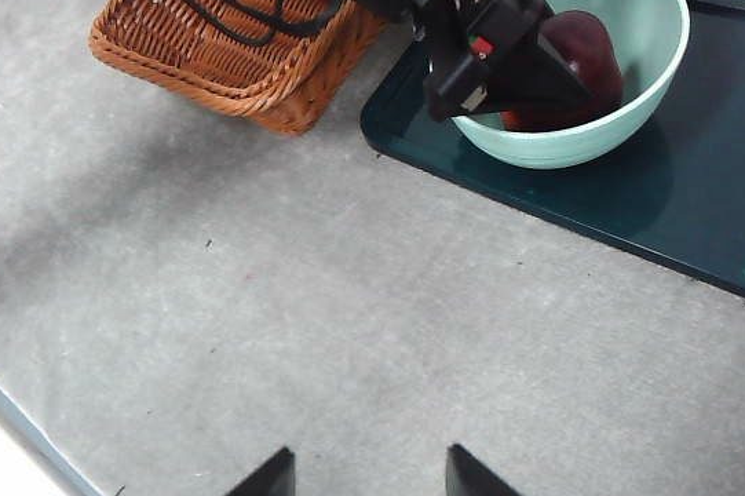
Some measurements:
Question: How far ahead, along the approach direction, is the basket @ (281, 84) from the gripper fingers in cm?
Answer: About 26.9 centimeters.

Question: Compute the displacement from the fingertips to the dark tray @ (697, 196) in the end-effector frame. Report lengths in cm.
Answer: Right 15.9 centimeters; up 1.8 centimeters; forward 19.8 centimeters.

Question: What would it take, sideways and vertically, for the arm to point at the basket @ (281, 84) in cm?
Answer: Left 4.9 centimeters; up 6.8 centimeters.

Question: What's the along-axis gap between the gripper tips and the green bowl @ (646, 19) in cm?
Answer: About 23.6 centimeters.

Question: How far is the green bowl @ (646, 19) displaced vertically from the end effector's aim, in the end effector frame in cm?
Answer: Up 9.8 centimeters.

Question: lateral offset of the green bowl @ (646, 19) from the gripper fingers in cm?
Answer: Right 13.7 centimeters.

